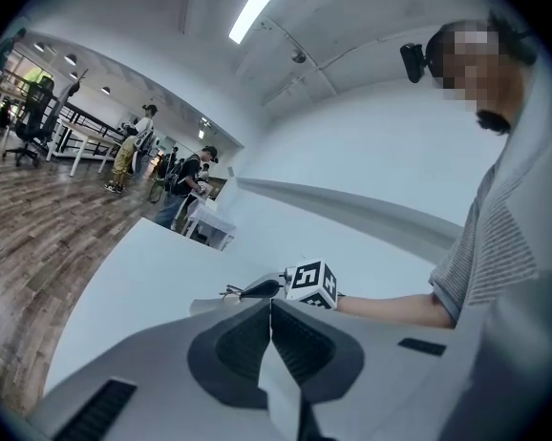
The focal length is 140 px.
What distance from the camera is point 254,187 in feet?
7.345

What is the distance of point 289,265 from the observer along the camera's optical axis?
3.637 feet

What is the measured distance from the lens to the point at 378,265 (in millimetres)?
675

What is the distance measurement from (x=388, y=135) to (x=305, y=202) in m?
0.854

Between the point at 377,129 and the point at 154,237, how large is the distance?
1563 millimetres

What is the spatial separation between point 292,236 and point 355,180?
652 mm

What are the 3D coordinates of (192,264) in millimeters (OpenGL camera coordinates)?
(-344, -182, -523)

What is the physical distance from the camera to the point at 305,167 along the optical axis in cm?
130.0

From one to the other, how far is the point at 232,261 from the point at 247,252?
770 mm

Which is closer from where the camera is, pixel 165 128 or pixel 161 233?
pixel 161 233

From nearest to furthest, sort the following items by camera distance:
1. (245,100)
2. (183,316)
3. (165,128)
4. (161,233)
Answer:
(183,316) < (161,233) < (245,100) < (165,128)

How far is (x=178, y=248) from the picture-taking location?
557 mm

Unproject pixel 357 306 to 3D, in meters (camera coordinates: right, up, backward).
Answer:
(0.157, -0.162, -0.229)

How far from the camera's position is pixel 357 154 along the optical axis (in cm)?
93.3

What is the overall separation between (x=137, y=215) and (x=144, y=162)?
370.7cm

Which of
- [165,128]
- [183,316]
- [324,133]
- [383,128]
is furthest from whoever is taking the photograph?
[165,128]

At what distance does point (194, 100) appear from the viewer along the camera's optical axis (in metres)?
2.009

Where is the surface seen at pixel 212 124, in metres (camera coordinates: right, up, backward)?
(-1.229, 1.926, -2.424)

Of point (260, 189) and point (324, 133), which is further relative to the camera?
point (260, 189)

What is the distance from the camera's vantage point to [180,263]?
0.470 m

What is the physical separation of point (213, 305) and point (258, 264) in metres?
0.722

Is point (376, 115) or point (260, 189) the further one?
point (260, 189)

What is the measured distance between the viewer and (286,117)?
97.48 inches
